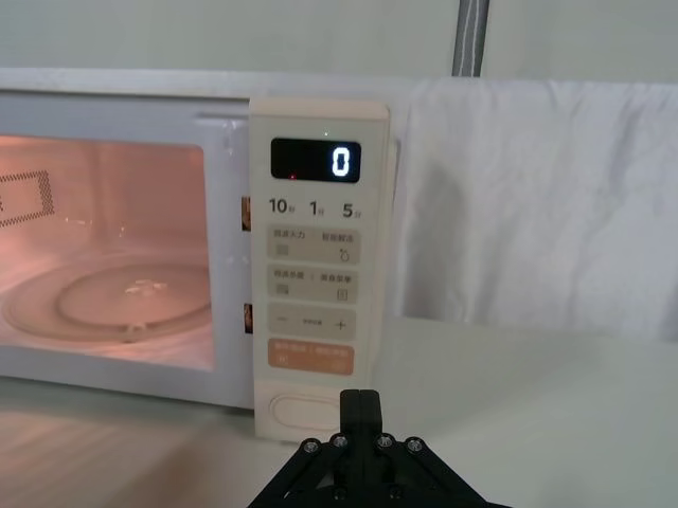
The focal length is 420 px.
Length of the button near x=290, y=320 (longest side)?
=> 5.6 cm
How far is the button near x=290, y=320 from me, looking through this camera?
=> 27.0 cm
